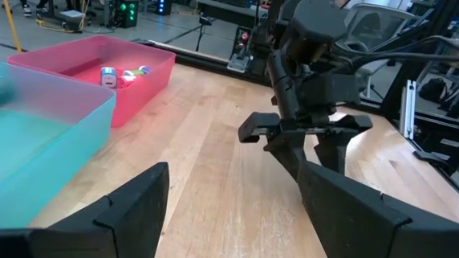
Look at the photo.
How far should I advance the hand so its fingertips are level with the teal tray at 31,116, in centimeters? 26.6 cm
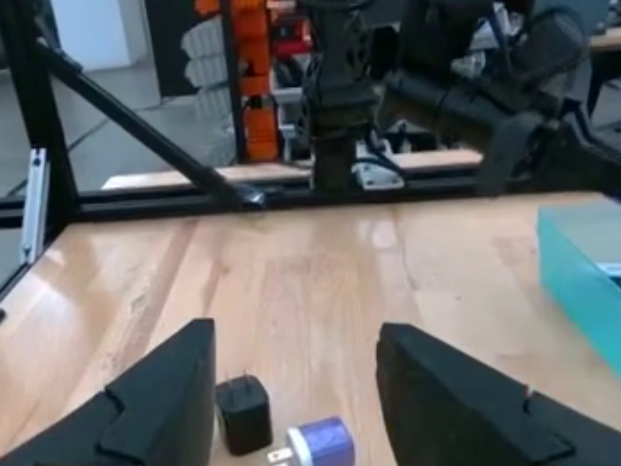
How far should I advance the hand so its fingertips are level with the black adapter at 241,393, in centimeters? 22.2 cm
